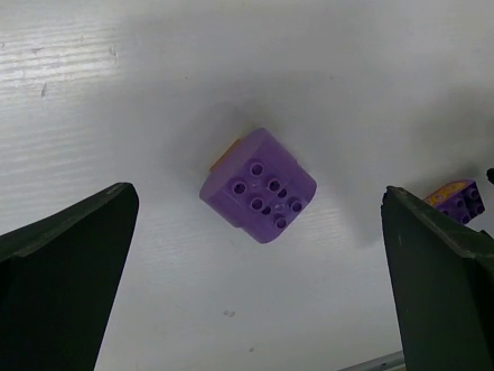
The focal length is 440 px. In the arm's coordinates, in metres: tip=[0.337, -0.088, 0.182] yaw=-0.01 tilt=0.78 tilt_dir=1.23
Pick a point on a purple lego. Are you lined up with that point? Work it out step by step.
Purple lego: pixel (259, 187)
Spot straight below the gripper: (189, 134)
Error right in the image ≈ 0.037 m
Error up in the image ≈ -0.030 m
Image right, in the arm's axes = (cos(yaw), sin(yaw)) = (cos(-0.01), sin(-0.01)) = (1.000, -0.010)
Image up, in the arm's axes = (-sin(yaw), cos(yaw)) = (0.010, 1.000)
Move = error right × image right + error up × image up = 0.037 × (1.000, -0.010) + (-0.030) × (0.010, 1.000) = (0.037, -0.030) m
Goal = tip + move = (0.337, -0.088) + (0.037, -0.030) = (0.374, -0.118) m
Length of the move = √(0.037² + (-0.030)²) = 0.048 m
Lined up (within 0.02 m)? 0.048 ≥ 0.02, so no
